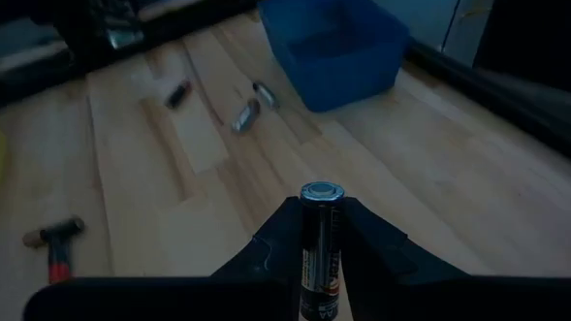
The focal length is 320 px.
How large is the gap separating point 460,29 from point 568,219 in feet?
6.92

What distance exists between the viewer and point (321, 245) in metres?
0.09

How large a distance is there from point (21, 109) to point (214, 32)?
1.015 ft

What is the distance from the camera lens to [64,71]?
483 millimetres

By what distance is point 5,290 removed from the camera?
27.1 cm

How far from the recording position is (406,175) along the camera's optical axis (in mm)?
285

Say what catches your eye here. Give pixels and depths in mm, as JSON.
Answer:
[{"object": "black battery", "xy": [321, 243], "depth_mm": 93}]

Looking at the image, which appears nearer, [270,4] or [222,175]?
[222,175]

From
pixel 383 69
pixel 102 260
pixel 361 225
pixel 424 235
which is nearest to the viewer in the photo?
pixel 361 225

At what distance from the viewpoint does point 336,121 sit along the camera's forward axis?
0.34 meters

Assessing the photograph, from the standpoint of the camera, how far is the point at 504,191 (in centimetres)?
25.9

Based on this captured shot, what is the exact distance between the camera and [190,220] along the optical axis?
0.29 metres

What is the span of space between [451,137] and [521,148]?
0.194 ft

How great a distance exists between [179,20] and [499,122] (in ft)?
1.63

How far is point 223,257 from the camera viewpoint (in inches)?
10.26

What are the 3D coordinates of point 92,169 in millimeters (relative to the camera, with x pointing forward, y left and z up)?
(354, 218, -10)

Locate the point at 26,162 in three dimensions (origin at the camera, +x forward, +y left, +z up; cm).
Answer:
(37.9, 31.4, -0.2)

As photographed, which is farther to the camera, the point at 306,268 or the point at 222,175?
the point at 222,175
